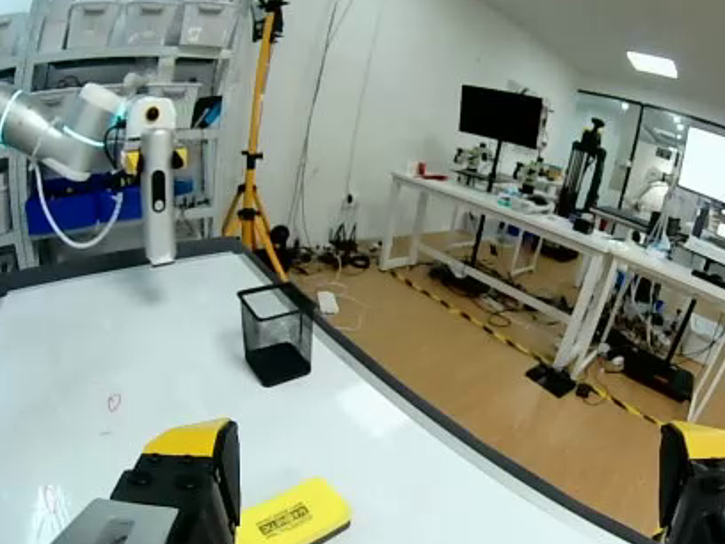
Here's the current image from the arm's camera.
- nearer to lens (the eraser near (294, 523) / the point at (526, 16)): The eraser near (294, 523).
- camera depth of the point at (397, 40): 2.8m.
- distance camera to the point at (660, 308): 2.2m.
